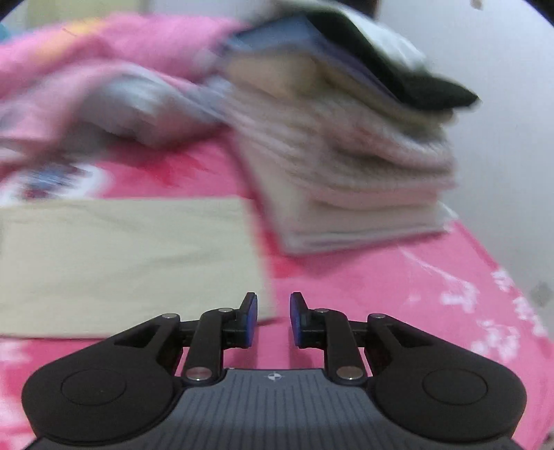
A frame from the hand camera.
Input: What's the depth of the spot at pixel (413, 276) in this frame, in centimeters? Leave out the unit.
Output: 25.6
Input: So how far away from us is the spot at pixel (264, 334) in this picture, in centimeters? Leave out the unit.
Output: 18.8
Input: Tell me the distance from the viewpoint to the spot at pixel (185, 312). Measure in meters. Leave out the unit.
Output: 0.186
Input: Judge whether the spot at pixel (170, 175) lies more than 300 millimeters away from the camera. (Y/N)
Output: Y
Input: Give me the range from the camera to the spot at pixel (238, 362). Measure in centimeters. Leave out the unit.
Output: 16.5
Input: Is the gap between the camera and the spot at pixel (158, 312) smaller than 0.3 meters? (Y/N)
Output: Y
